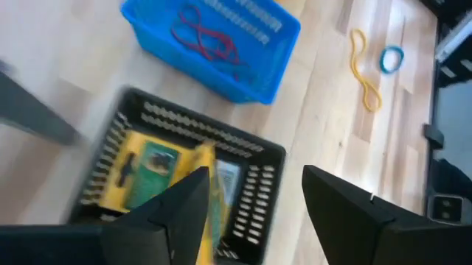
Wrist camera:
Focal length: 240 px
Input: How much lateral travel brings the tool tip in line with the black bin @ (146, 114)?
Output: 8.9 centimetres to the left
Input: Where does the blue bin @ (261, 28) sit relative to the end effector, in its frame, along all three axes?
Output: 1.8 centimetres to the right, then 7.8 centimetres up, then 21.4 centimetres forward
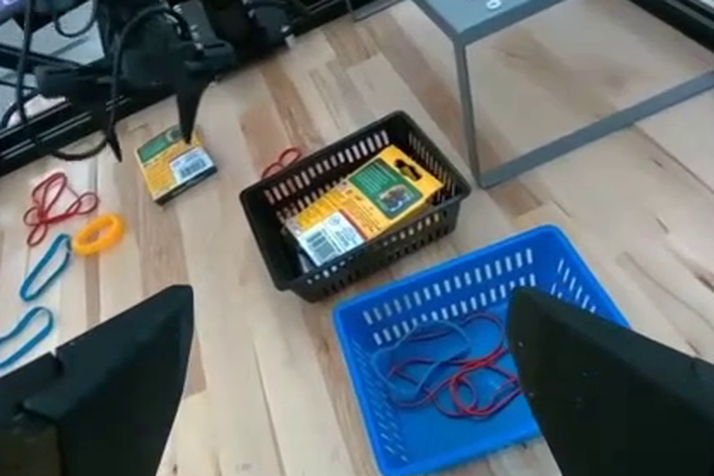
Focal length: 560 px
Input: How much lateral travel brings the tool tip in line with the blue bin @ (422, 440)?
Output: 6.6 centimetres to the right
